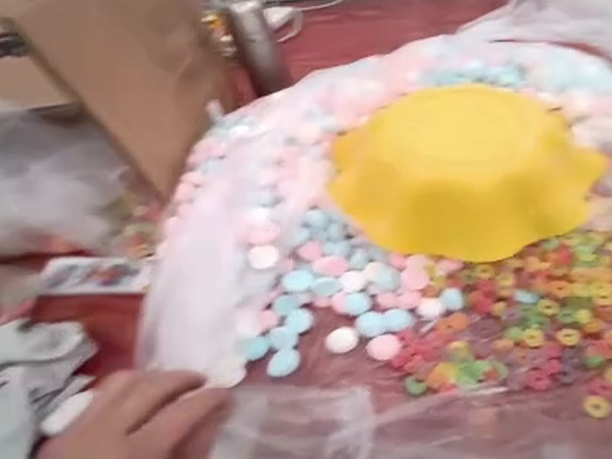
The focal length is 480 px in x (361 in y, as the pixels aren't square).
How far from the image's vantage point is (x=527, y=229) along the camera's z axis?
1.262ft

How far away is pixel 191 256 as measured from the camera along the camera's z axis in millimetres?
442

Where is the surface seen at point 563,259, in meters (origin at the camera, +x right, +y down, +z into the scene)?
(0.214, 0.034, 0.382)

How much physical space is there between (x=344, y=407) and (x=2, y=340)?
0.962 ft

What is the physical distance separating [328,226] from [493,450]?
259 millimetres

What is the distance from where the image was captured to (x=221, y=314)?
0.411 m

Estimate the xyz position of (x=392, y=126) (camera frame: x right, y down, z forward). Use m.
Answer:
(0.074, -0.115, 0.393)

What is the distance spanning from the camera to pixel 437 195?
380 millimetres

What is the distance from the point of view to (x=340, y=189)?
43.1 centimetres

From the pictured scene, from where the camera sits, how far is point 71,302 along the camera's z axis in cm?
55.4

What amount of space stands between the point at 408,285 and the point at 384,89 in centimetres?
27.4

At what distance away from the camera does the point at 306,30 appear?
94.2cm

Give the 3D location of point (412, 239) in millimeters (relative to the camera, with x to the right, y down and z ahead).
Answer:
(92, 11, 410)

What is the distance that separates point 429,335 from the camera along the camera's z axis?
0.415 m

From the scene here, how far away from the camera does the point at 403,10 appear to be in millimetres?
974
